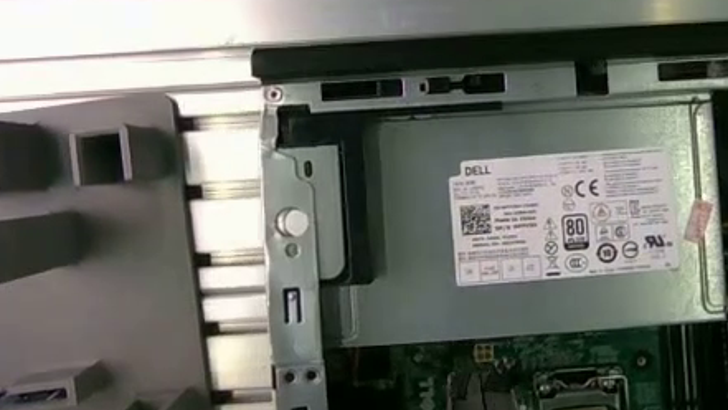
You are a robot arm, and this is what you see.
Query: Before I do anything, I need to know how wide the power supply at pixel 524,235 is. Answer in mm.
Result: 79 mm
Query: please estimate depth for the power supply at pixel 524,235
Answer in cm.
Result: 22.5 cm
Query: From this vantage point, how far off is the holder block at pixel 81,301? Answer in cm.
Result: 37.0 cm
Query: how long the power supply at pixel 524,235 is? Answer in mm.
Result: 118 mm
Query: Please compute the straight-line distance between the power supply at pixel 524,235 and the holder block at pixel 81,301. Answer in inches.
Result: 11.0 in
